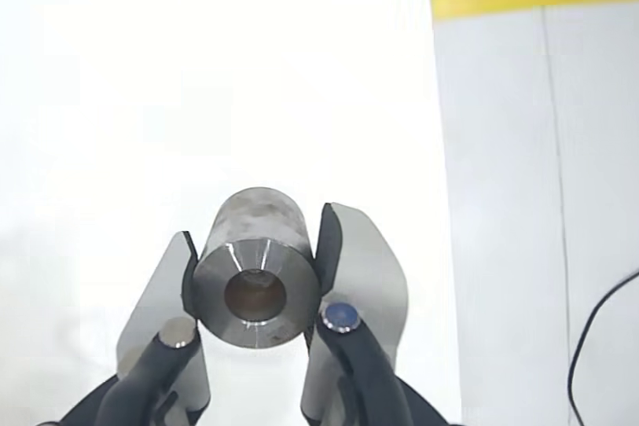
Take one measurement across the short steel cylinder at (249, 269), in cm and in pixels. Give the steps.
Real size ≈ 3.3 cm
Edges: (193, 282), (311, 256)
Apparent size = √((311 − 193)² + (282 − 256)²) = 121 px
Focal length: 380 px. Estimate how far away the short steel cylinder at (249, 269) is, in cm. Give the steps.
Distance = focal length × real size ÷ apparent size = 380 × 3.3 ÷ 121 = 10.4 cm
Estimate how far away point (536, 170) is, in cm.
83.5
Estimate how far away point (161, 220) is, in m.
0.249
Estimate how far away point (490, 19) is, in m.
0.808
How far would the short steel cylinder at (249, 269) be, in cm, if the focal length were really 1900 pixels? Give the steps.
Distance = focal length × real size ÷ apparent size = 1900 × 3.3 ÷ 121 = 51.8 cm
